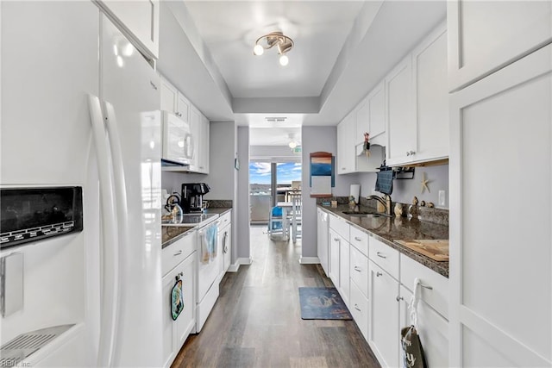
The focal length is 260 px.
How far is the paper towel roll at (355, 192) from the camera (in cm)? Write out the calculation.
Edges: (355, 184), (355, 203)
Actual size ~ 29.5 cm
Apparent size = 203 - 184 = 19 px
Depth = focal length * actual size / apparent size = 260 * 29.5 / 19 = 403.7 cm
